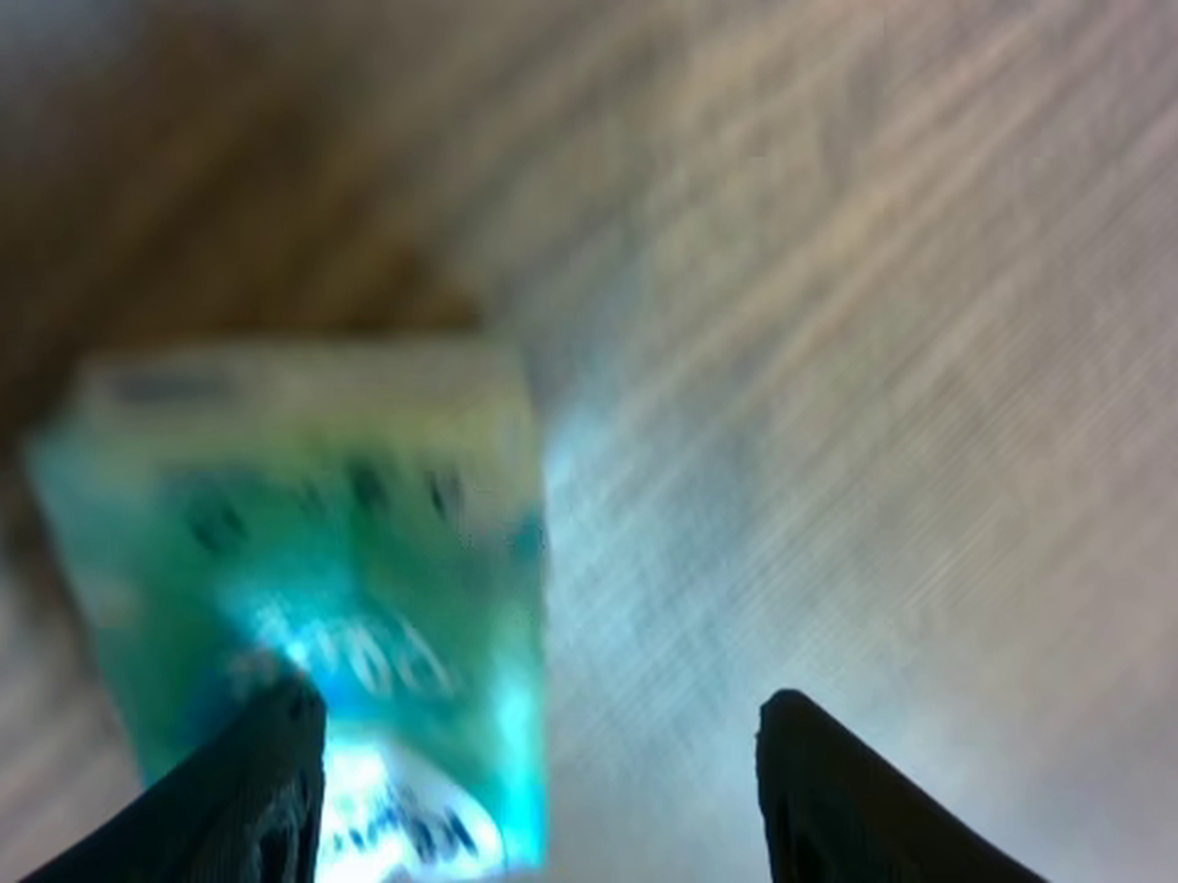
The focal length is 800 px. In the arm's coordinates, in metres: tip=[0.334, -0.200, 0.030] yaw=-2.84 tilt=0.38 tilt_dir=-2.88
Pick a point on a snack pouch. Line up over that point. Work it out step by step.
Snack pouch: at (288, 489)
Going straight down, the gripper lands at: (545, 700)
Offset right in the image: about -0.026 m
Offset up in the image: about 0.032 m
Image right, in the arm's axes = (cos(yaw), sin(yaw)) = (cos(-2.84), sin(-2.84)) = (-0.955, -0.297)
Image up, in the arm's axes = (-sin(yaw), cos(yaw)) = (0.297, -0.955)
Move = offset right * image right + offset up * image up = -0.026 * (-0.955, -0.297) + 0.032 * (0.297, -0.955) = (0.034, -0.023) m
Target = tip + move = (0.334, -0.200) + (0.034, -0.023) = (0.368, -0.223) m
Distance to move = sqrt(0.034^2 + (-0.023)^2) = 0.041 m
Lined up before moving (within 0.02 m)? 0.041 >= 0.02, so no
